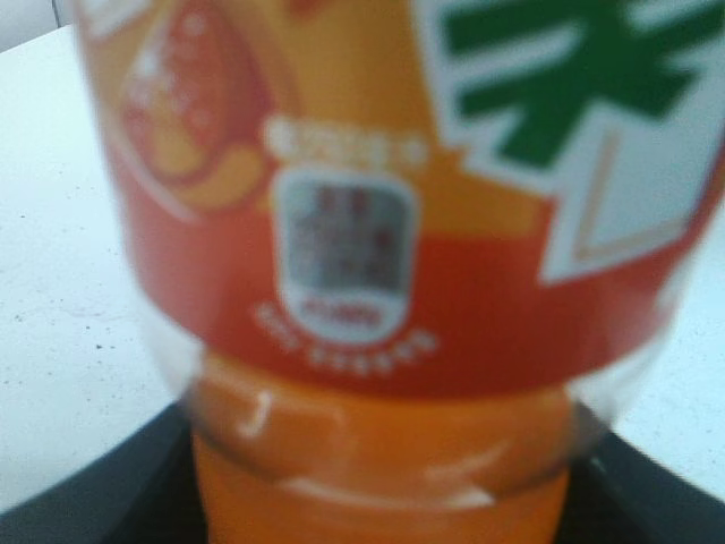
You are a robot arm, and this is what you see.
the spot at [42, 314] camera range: 0.212 meters
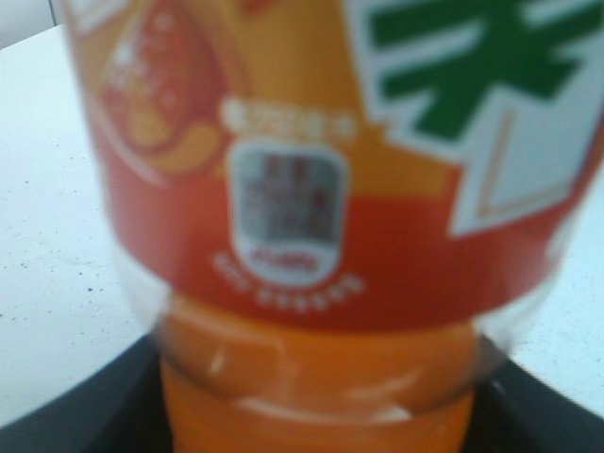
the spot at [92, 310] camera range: 0.192 meters
